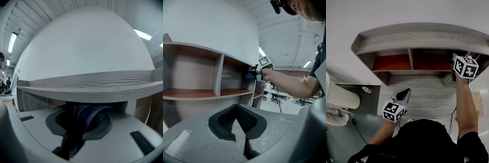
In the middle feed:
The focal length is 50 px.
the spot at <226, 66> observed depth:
354 mm
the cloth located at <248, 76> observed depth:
373 mm
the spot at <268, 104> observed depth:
2438 mm
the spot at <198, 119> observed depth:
206 mm
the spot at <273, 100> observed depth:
2932 mm
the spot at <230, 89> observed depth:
395 mm
